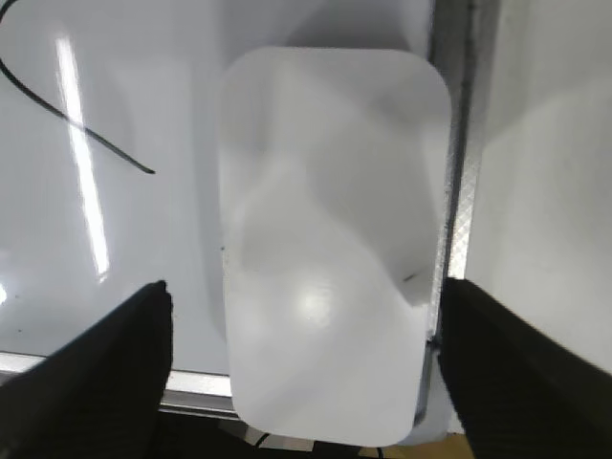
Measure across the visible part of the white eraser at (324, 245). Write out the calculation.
True size: about 6.1 cm
Opposite edges: (224, 243), (438, 249)
Size in pixels = sqrt((438 - 224)^2 + (249 - 243)^2) = 214 px
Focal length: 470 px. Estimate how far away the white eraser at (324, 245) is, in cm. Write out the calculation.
Distance = focal length * true size / size in pixels = 470 * 6.1 / 214 = 13.4 cm
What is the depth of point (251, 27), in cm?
14.5
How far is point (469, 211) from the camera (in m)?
0.157
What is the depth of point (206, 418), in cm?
19.6
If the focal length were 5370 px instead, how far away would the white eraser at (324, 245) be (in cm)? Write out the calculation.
Distance = focal length * true size / size in pixels = 5370 * 6.1 / 214 = 153.1 cm
